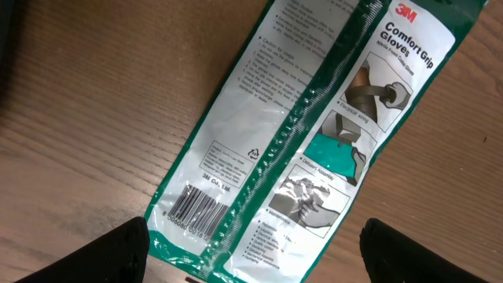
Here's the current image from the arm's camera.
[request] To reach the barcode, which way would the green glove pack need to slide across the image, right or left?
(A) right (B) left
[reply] (B) left
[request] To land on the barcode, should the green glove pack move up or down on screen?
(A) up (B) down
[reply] (B) down
